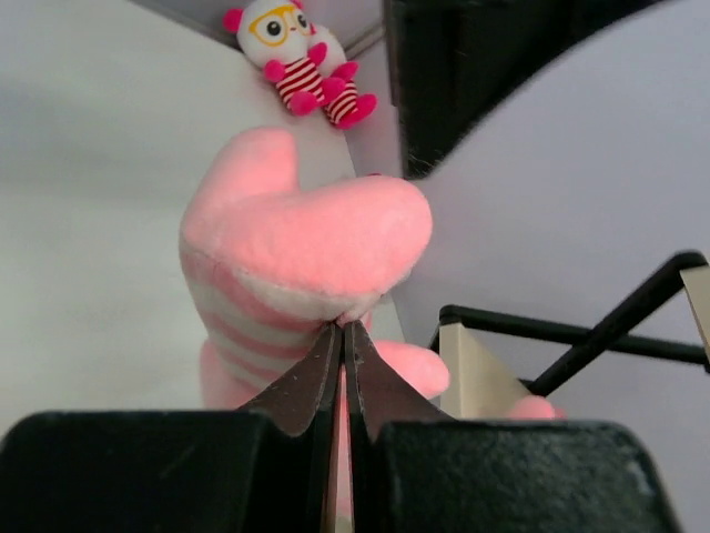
Q: Please report the distance between the lens and the point at x=152, y=20.
A) 34.1 centimeters
B) 54.3 centimeters
A: B
Q: Which is at a greater distance from the camera, the point at x=687, y=392 or the point at x=324, y=191?
A) the point at x=687, y=392
B) the point at x=324, y=191
A: A
Q: If I'm looking through this camera, how far away is the point at x=195, y=360?
A) 28.2 centimeters
B) 44.5 centimeters
A: B
Q: Distance of the point at x=557, y=185 relative to the point at x=324, y=191?
A) 62.4 centimeters
B) 38.1 centimeters
A: A
Q: What's the distance from my viewpoint to the point at x=447, y=334?
A) 65.4 centimeters
B) 27.3 centimeters
C) 42.3 centimeters
D) 17.7 centimeters
A: C
Q: how about the point at x=557, y=185, is it farther than 100 centimeters from the camera
A) No
B) Yes
A: A
Q: From this vantage point, how far off is the point at x=315, y=80?
A) 125.6 centimeters
B) 70.0 centimeters
C) 225.4 centimeters
A: B
